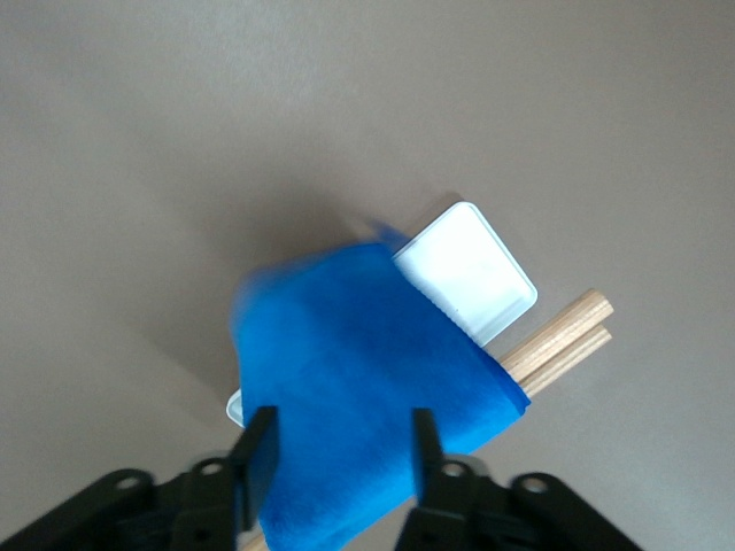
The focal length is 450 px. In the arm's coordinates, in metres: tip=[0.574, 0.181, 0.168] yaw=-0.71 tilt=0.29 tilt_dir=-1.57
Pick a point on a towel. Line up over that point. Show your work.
Towel: at (342, 344)
Where the gripper would land: (337, 421)
Gap right in the picture ~ 0.008 m
Gap up in the picture ~ 0.017 m
Picture right, in the arm's axes = (cos(yaw), sin(yaw)) = (cos(-0.71), sin(-0.71)) = (0.758, -0.652)
Picture up, in the arm's axes = (-sin(yaw), cos(yaw)) = (0.652, 0.758)
Move = gap right * picture right + gap up * picture up = 0.008 * (0.758, -0.652) + 0.017 * (0.652, 0.758) = (0.017, 0.008) m
Goal = tip + move = (0.574, 0.181) + (0.017, 0.008) = (0.591, 0.189) m
Distance to move = sqrt(0.017**2 + 0.008**2) = 0.019 m
Lined up to begin with (within 0.02 m)? 0.019 < 0.02, so yes
